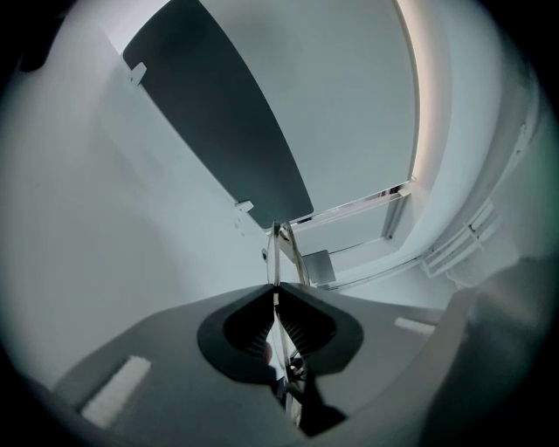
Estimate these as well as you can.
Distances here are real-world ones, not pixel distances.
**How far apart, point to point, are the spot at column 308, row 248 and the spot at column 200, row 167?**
About 105.9 cm

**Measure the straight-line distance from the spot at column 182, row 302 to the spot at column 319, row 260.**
About 81.9 cm

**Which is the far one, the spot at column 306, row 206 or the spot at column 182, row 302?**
The spot at column 306, row 206

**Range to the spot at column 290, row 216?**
About 53.5 cm

